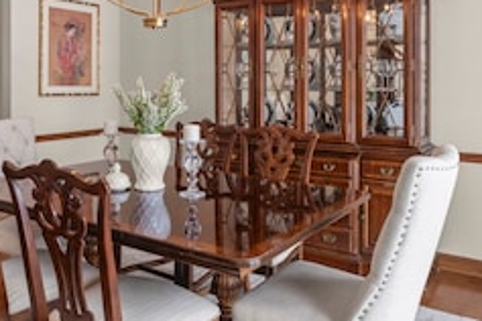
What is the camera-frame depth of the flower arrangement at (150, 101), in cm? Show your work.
Opposite edges: (118, 103), (186, 103)
Real size across the view ~ 31.8 cm
Size in pixels = 186 - 118 = 68 px
Focal length ~ 560 px
Distance from the camera = focal length * real size / size in pixels = 560 * 31.8 / 68 = 261.9 cm
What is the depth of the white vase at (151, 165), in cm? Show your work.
Opposite edges: (151, 133), (151, 192)
Real size across the view ~ 27.7 cm
Size in pixels = 192 - 133 = 59 px
Distance from the camera = focal length * real size / size in pixels = 560 * 27.7 / 59 = 262.9 cm
